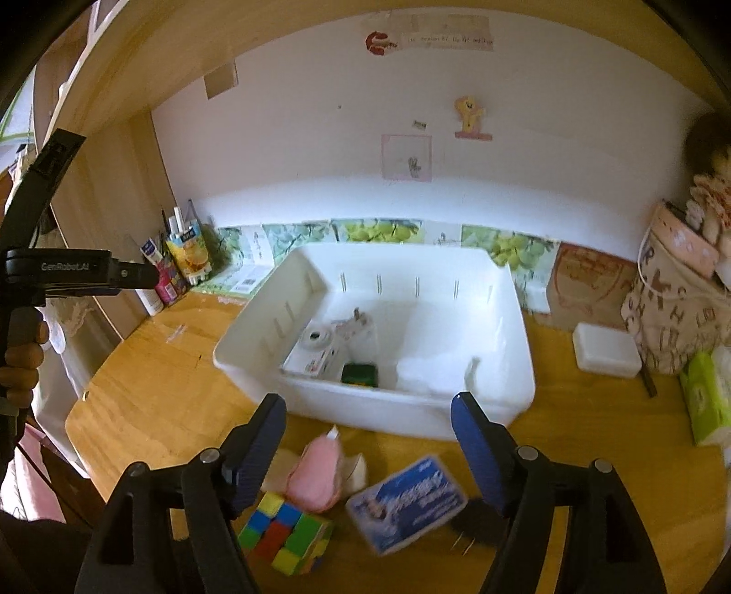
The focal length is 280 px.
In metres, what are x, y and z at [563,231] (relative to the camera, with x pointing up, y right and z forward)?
(0.132, 0.280, 0.323)

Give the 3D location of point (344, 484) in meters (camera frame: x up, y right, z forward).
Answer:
(-0.138, -0.022, 0.213)

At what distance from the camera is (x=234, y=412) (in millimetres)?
304

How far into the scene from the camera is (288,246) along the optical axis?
1.673 ft

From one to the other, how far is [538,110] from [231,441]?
0.42 m

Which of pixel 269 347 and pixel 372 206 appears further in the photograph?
pixel 372 206

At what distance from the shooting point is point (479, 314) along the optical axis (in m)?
0.38

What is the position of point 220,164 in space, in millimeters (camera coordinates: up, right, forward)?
(302, -285, 418)

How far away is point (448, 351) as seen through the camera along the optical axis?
0.34m

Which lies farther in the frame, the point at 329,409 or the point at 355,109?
the point at 355,109

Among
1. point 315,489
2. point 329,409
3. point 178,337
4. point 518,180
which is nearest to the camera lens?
point 315,489

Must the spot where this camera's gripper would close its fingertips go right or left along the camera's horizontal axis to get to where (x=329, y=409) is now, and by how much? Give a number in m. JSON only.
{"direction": "left", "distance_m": 0.039}

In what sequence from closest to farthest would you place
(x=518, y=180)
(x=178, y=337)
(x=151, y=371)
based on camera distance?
(x=518, y=180) < (x=151, y=371) < (x=178, y=337)

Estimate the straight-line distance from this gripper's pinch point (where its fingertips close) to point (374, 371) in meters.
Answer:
0.16

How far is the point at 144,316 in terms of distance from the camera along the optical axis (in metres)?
0.49

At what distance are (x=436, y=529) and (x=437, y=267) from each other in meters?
0.32

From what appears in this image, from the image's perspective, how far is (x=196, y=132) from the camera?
14.74 inches

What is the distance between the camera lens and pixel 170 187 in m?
0.48

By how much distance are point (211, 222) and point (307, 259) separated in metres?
0.30

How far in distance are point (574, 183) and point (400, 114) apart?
25.2 cm

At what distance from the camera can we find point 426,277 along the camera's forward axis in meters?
0.40

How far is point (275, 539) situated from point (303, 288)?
352mm

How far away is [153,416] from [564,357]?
1.888 feet

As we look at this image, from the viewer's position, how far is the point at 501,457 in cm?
7.3

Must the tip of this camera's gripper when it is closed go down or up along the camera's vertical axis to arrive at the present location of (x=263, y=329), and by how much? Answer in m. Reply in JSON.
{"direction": "up", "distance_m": 0.028}

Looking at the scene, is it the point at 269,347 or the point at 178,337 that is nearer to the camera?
the point at 269,347

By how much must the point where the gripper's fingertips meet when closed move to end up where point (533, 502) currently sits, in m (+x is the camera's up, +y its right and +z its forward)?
(-0.010, 0.041, -0.076)
